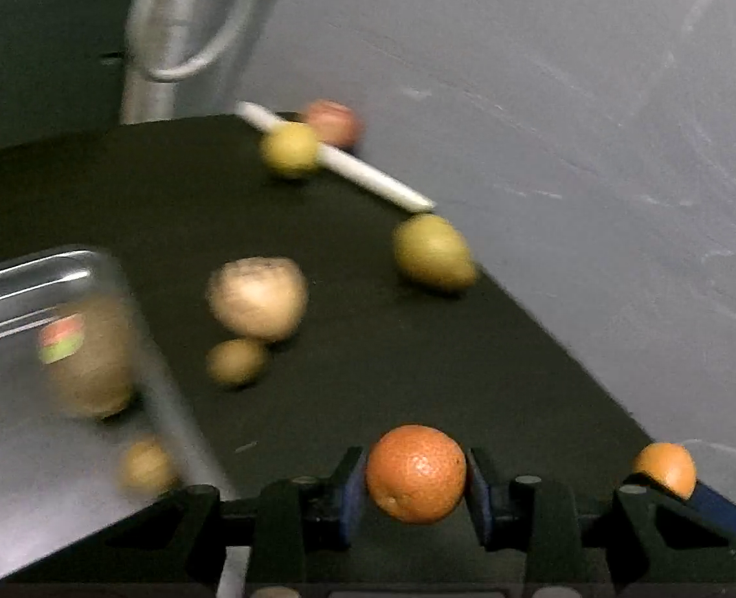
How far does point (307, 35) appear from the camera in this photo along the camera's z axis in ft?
1.85

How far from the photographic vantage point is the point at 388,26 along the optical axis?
46.8 centimetres

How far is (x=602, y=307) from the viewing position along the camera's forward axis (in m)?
0.38

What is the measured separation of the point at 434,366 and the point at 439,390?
0.84 inches

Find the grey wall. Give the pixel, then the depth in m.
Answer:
[670,153], 0.304 m

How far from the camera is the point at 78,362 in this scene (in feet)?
0.67

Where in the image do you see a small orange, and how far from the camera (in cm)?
(415, 482), 12.4 cm

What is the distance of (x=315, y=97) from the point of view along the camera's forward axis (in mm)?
581

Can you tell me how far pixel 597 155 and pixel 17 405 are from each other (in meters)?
0.45

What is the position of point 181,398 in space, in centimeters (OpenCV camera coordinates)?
(-10.8, 5.5, 25.7)

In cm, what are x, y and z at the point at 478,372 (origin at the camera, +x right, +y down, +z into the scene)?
(8.3, 5.5, 35.0)

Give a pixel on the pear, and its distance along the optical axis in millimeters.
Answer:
[432, 252], 370 millimeters

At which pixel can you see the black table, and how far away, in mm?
(412,373), 327 mm

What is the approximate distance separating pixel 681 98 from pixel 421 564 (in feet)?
1.21

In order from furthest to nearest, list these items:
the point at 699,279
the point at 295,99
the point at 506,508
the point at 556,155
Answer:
the point at 295,99, the point at 556,155, the point at 699,279, the point at 506,508

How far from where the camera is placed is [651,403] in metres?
0.36

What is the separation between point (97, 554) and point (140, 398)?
195 mm

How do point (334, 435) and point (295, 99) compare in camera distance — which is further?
point (295, 99)

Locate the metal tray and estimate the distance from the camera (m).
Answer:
(24, 477), 0.189 m

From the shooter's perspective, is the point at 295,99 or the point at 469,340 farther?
the point at 295,99

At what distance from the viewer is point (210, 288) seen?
32.6 centimetres

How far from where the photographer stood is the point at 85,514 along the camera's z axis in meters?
0.19
